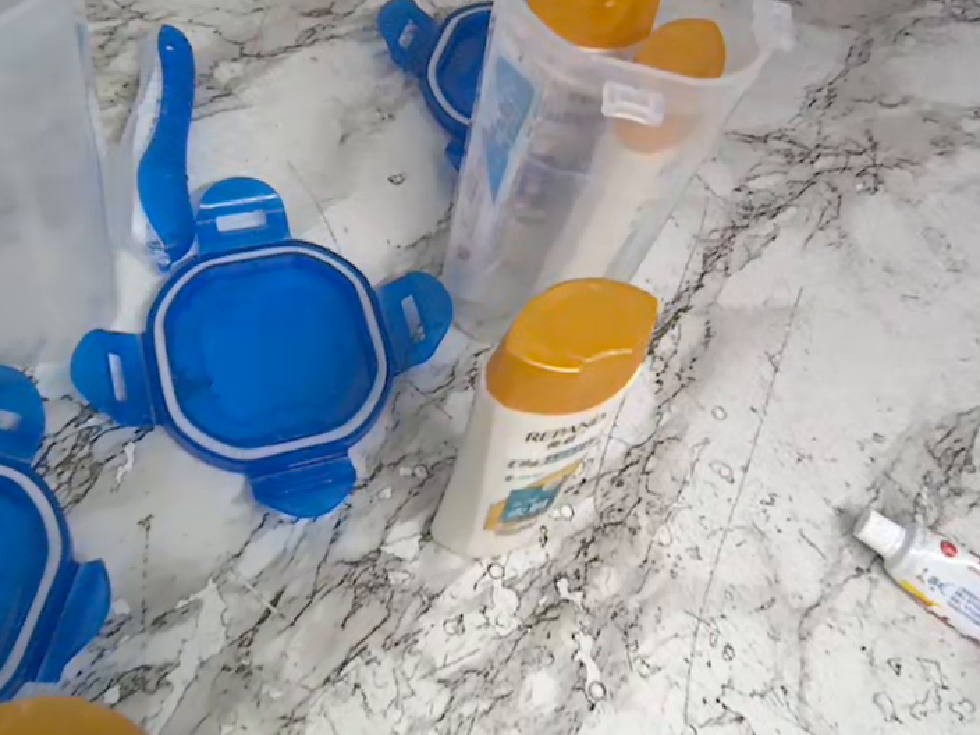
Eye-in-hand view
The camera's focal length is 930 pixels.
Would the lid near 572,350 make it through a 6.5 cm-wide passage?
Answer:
Yes
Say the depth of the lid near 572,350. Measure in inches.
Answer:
Approx. 8.3 in
